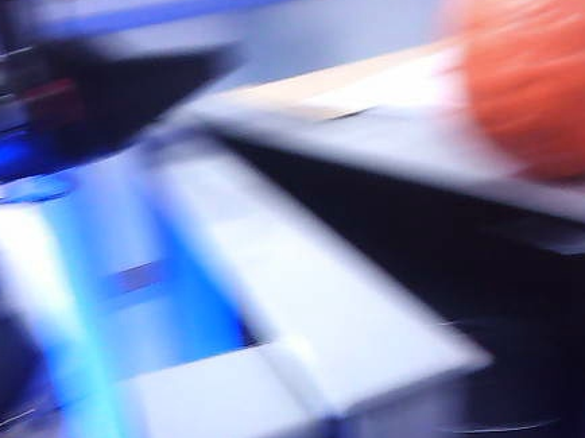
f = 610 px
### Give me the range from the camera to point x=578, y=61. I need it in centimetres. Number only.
17

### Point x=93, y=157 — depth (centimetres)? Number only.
31

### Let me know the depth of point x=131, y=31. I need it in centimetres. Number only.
58

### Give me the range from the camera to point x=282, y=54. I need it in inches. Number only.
27

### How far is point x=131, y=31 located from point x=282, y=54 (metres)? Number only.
0.18

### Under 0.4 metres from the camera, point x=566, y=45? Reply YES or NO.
YES.

